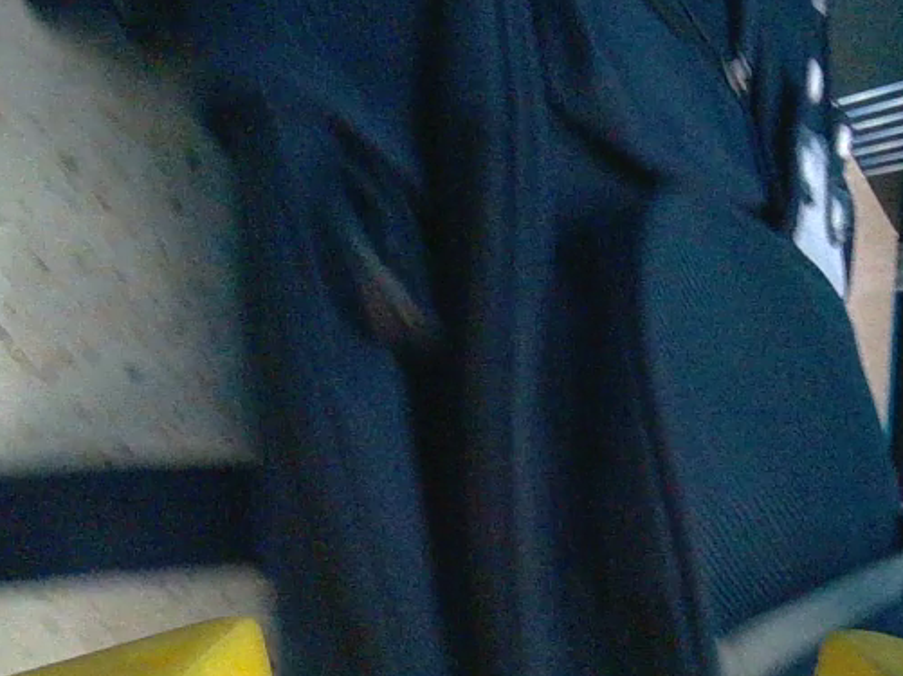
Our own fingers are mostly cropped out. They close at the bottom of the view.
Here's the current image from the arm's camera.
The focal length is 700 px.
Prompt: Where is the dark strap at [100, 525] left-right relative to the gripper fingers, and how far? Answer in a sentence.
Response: For the fingers to line up with the dark strap at [100, 525], the hand should shift 9.5cm to the left.

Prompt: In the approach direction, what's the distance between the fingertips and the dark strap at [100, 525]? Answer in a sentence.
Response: Moving straight along its axis, the tool tip reaches the level of the dark strap at [100, 525] after 5.3cm.

